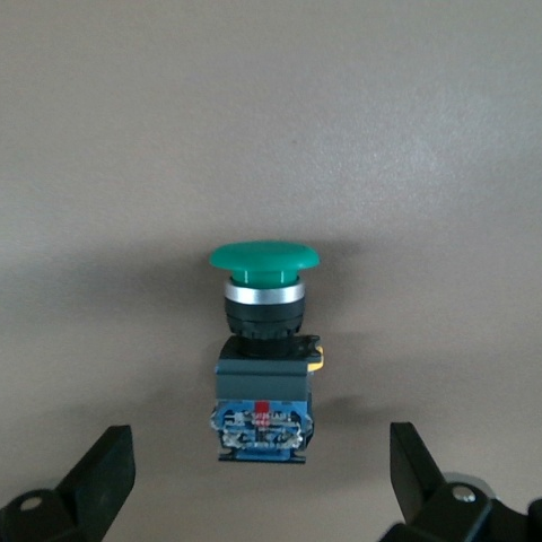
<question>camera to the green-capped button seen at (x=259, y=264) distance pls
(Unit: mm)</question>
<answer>roughly 154 millimeters</answer>
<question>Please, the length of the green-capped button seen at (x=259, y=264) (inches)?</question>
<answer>roughly 1.5 inches</answer>
